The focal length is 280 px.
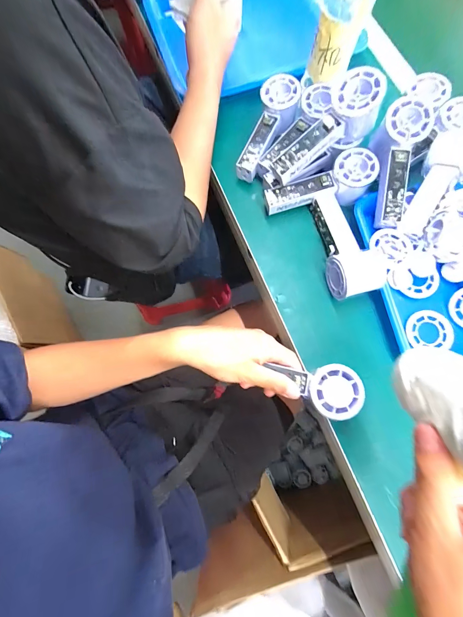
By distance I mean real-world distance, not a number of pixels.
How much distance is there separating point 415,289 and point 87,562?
0.469m

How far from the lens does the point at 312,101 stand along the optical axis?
40.3 centimetres

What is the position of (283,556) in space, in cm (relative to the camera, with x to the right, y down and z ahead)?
(11.0, 52.5, 58.4)

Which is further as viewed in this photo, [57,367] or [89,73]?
[57,367]

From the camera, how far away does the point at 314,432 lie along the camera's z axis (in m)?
0.927

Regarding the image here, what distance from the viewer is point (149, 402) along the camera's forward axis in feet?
1.568

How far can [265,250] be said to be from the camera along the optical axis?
0.409 meters

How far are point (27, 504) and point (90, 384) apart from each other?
4.70 inches

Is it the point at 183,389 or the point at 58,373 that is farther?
the point at 183,389

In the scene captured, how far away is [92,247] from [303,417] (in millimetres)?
869

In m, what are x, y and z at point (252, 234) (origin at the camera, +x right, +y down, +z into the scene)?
(0.033, -0.114, 0.422)

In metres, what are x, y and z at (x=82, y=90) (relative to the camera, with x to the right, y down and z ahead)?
(-0.113, -0.165, 0.209)

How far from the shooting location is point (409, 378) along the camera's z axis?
0.707ft

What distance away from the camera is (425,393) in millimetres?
200

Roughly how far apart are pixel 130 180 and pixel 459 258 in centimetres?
41.8

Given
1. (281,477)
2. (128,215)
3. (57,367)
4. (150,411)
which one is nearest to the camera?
(128,215)

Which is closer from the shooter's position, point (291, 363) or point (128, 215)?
point (128, 215)

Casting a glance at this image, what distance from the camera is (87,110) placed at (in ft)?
0.720

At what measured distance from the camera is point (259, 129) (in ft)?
1.330

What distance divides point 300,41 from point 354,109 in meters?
0.351

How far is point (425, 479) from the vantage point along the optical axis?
18.4 cm

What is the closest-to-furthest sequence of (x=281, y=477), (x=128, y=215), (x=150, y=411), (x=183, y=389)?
(x=128, y=215), (x=150, y=411), (x=183, y=389), (x=281, y=477)

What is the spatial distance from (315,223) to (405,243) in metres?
0.122
